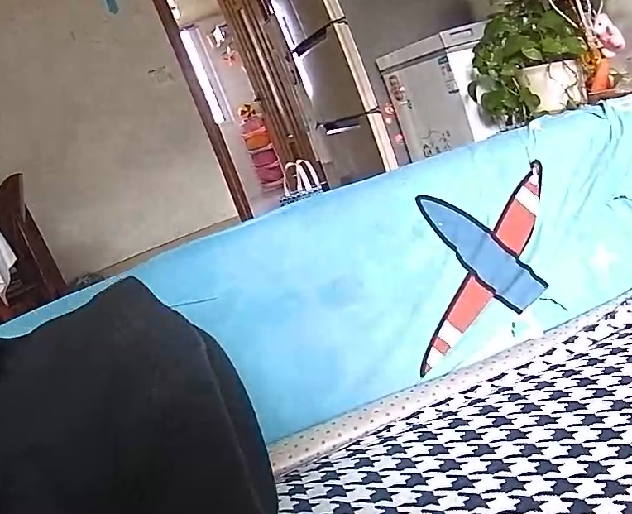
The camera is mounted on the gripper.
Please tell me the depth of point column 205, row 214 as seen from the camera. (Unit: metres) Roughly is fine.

4.22

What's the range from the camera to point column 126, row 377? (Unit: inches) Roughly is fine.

6

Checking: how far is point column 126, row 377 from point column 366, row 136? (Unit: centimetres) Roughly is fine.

225

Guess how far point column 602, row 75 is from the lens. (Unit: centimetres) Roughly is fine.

147

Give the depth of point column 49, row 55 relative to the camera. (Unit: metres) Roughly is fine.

3.83

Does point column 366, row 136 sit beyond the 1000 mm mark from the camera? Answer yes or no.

Yes.

